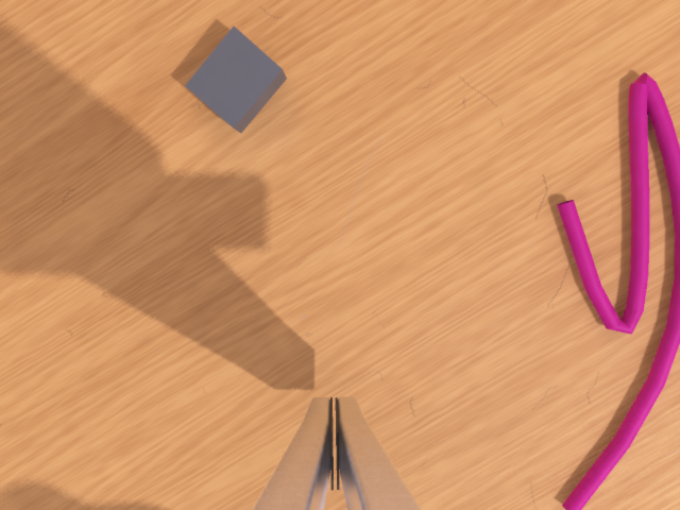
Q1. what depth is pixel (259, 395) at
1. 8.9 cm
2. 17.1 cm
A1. 2.

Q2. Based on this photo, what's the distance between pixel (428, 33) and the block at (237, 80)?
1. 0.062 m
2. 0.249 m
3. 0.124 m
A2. 1.

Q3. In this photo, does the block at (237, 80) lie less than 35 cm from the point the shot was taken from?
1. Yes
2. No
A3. 1.

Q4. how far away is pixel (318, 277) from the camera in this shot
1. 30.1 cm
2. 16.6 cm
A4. 2.

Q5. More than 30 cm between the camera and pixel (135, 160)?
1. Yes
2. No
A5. 2.

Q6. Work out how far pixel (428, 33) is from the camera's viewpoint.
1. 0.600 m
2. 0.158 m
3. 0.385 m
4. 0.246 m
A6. 2.

